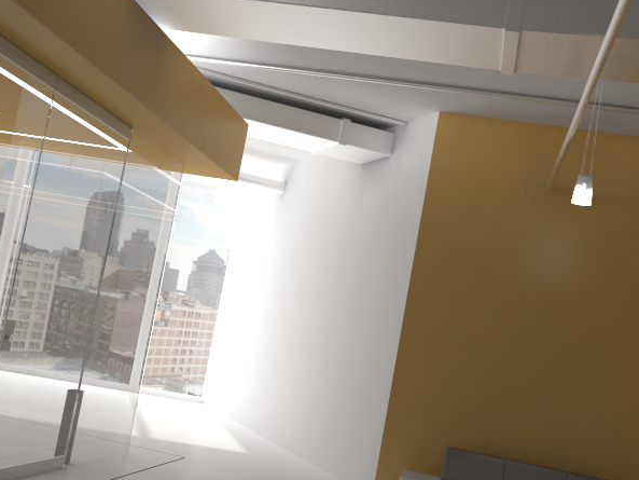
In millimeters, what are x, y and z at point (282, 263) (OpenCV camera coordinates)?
(-602, 386, 15586)

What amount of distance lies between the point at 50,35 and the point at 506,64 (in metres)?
3.50

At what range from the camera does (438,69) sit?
9.72m

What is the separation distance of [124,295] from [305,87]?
3.41 meters

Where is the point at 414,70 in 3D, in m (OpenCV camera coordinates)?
(0.96, -1.73, 9.89)

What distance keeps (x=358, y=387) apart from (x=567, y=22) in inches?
242

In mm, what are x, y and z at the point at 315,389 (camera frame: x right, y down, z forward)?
(-64, 2050, 13122)

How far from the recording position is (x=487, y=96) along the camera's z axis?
10.4 m

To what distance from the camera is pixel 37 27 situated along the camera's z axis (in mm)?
6166

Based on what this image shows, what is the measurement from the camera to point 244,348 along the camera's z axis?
16621 millimetres

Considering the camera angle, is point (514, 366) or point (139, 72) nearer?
point (139, 72)

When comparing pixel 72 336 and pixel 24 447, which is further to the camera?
pixel 72 336

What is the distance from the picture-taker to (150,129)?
9.05 m

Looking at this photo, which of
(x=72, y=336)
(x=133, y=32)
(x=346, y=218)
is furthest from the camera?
(x=346, y=218)

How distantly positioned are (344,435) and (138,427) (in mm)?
2916

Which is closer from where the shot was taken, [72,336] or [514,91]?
[72,336]

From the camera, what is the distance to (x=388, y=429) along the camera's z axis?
10928 mm

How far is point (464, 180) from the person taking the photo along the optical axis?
1116 centimetres

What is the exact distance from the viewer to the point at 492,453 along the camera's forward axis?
10723 mm

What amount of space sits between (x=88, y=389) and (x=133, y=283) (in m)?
1.26

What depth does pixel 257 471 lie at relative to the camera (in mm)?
11023

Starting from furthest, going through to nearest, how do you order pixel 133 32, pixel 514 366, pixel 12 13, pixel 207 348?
pixel 207 348, pixel 514 366, pixel 133 32, pixel 12 13

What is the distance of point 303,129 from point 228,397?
6592 millimetres
